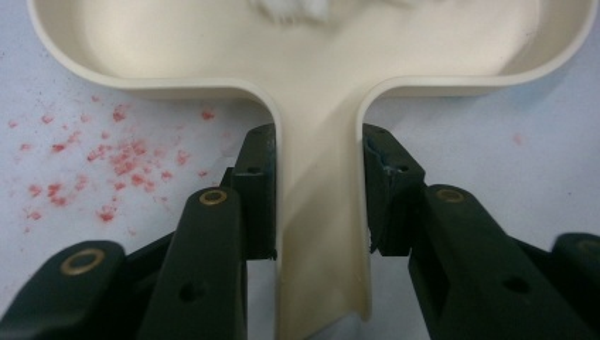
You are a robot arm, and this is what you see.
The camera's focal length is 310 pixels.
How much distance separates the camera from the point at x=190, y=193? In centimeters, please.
The estimated depth of the point at x=190, y=193 from the camera is 10.7 centimeters.
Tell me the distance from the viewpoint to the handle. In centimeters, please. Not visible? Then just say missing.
Along the camera's viewing axis, the handle is 9.1 centimeters out.
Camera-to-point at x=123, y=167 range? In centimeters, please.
In this image, the depth of the point at x=123, y=167 is roughly 10.8 centimeters.
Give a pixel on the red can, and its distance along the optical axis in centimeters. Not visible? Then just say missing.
missing
